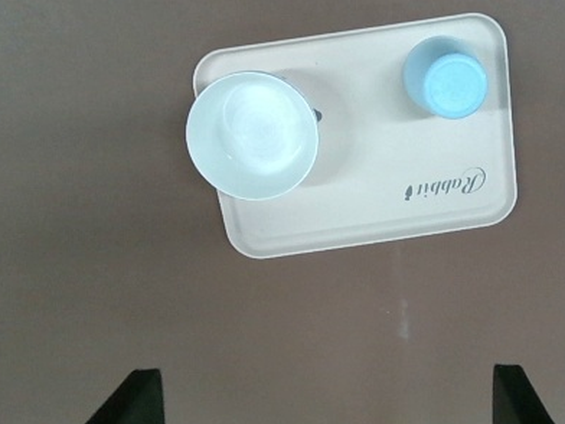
Should a helper move the tray @ (398, 173) left or right, as seen here, to put it in line with the gripper? Answer: Left.
Would the light blue cup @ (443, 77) remain out of reach after the fingertips travel 70 cm straight toward it? Answer: Nope.
Would the gripper fingertips overshoot the tray @ (398, 173) given a forward move of 30 cm? Answer: Nope.
Considering only down and up in the image, which one backs the gripper off from the tray @ (398, 173)? Answer: Down.
